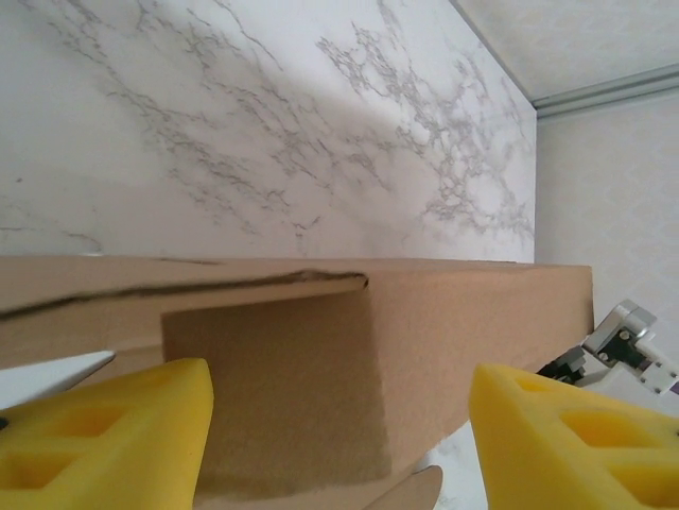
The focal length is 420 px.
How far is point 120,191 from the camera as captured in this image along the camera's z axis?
0.212 metres

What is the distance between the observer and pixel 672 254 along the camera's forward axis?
0.643 metres

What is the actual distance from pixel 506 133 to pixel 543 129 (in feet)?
0.730

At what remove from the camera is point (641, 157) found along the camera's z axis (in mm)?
688

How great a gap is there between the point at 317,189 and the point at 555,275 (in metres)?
0.175

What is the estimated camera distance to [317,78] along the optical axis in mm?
324

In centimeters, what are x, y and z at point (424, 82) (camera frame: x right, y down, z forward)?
(9.4, -18.5, 44.8)

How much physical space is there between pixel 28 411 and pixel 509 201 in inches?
26.11

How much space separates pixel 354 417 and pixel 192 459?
41 millimetres

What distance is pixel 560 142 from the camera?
0.775m

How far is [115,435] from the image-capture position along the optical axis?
0.062 meters

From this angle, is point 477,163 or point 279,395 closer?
point 279,395

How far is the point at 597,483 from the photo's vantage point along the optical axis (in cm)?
5.3

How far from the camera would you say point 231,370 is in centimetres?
9.9

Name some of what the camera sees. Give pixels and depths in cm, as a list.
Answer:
- paper box [286, 361]: 10.2 cm

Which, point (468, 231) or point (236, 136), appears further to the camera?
point (468, 231)

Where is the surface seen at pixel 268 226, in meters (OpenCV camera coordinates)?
(-0.047, -0.018, 0.284)

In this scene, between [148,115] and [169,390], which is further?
[148,115]
